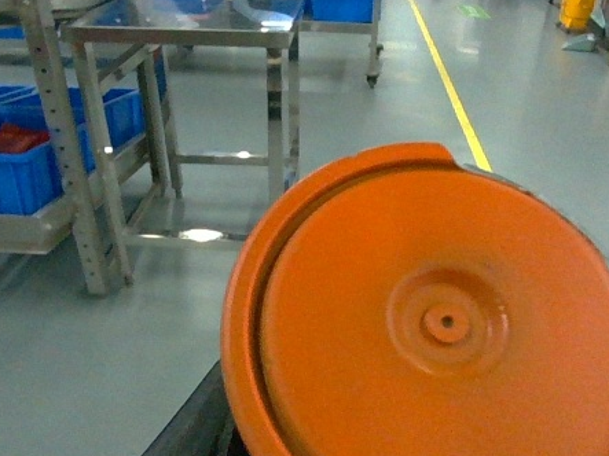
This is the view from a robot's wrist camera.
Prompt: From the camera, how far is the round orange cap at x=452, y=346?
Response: Approximately 2.6in

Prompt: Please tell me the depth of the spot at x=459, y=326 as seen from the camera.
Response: Approximately 2.6in

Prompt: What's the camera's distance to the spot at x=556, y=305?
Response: Approximately 2.6in

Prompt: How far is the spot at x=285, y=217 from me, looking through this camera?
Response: Approximately 2.7in

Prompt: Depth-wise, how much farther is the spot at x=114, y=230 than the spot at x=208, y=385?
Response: Approximately 60.2in

